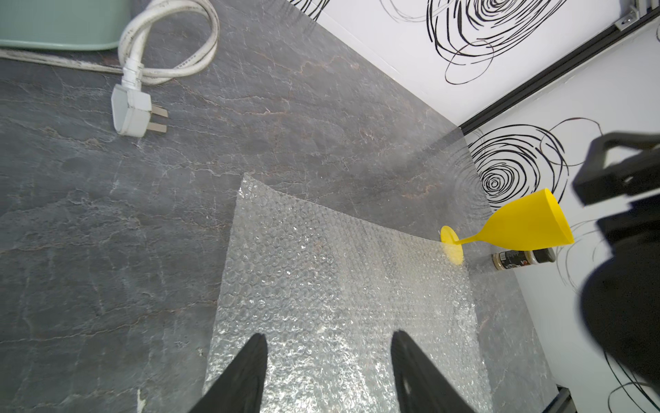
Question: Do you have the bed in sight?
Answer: No.

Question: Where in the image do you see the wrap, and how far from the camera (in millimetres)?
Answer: (321, 286), 253 mm

